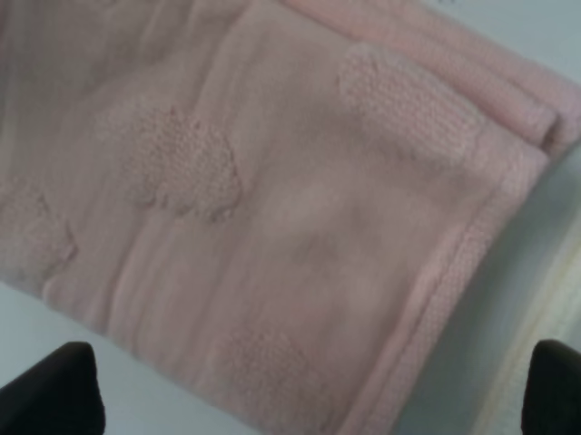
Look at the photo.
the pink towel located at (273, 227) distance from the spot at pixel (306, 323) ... 1.1 inches
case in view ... no
